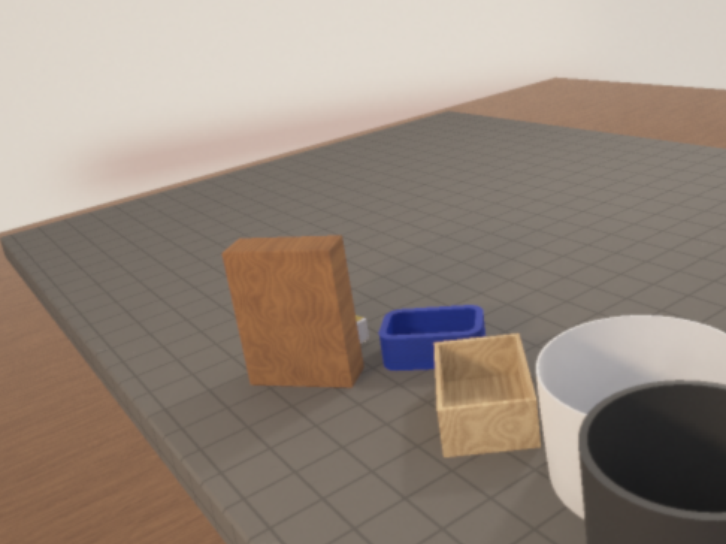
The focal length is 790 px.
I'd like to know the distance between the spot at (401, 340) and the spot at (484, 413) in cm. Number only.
11.5
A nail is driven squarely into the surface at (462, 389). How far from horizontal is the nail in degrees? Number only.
90
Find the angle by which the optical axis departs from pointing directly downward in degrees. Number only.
68
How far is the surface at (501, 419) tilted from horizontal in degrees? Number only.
90
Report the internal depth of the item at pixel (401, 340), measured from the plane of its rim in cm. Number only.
2.0
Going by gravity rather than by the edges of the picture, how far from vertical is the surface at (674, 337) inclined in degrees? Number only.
1
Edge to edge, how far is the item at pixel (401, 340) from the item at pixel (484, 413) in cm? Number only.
1.8
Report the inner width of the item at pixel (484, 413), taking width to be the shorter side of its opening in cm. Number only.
5.1
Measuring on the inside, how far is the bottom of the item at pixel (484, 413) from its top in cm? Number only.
2.9
